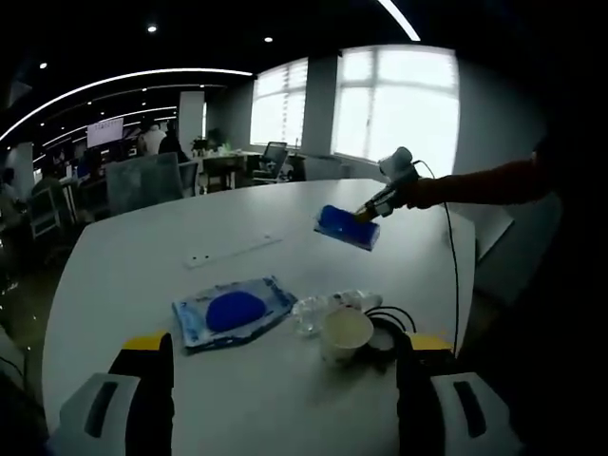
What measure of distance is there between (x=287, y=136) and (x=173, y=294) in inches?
137.09

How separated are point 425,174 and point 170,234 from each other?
89.13 inches

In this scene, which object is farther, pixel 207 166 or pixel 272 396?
pixel 207 166

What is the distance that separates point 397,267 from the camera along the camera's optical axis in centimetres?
49.2

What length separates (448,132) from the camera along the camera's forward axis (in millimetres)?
1378

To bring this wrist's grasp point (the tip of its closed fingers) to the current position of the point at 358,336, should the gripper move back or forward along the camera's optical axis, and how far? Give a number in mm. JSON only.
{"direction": "forward", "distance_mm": 116}

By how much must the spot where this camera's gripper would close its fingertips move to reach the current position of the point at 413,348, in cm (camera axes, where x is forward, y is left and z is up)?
(-4.6, -6.1, -0.3)

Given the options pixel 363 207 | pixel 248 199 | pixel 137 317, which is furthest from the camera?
pixel 248 199

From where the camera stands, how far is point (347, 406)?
0.684 ft

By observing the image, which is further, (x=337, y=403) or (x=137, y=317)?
(x=137, y=317)

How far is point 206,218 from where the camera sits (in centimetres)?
70.3

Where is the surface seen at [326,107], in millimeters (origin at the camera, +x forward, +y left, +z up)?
(2417, -418, 1904)

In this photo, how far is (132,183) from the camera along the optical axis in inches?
31.85

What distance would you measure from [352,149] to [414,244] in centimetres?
221.9

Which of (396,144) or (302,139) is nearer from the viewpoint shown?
(396,144)

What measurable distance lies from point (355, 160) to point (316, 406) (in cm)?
263.0

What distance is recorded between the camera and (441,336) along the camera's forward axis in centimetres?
29.5

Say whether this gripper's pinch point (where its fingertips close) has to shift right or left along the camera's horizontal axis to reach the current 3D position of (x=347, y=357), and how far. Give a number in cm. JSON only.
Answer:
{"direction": "right", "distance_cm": 7.7}

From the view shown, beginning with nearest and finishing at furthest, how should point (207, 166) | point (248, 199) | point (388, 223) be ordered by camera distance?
point (388, 223)
point (248, 199)
point (207, 166)

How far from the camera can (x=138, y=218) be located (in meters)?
0.710

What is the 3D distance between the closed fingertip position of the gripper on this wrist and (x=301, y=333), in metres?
0.228

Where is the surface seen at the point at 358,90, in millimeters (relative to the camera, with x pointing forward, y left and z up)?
(2000, -801, 1953)

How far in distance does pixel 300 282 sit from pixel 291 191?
662 millimetres

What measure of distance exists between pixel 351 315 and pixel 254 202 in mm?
694

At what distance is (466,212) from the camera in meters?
1.410

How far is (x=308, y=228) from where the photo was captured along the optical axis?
661 mm

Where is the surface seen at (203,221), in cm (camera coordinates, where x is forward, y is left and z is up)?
(67.9, 34.0, 6.9)
